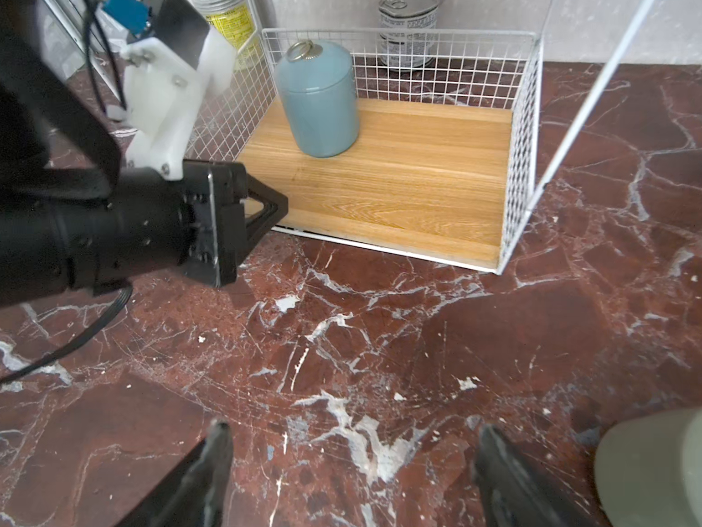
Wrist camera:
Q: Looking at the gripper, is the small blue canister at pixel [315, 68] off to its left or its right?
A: left
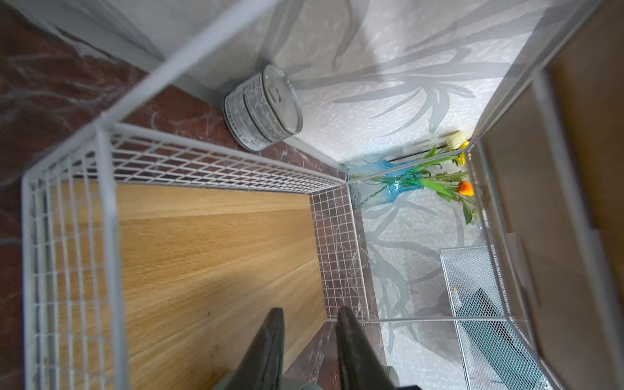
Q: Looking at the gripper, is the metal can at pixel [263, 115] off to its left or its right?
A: left
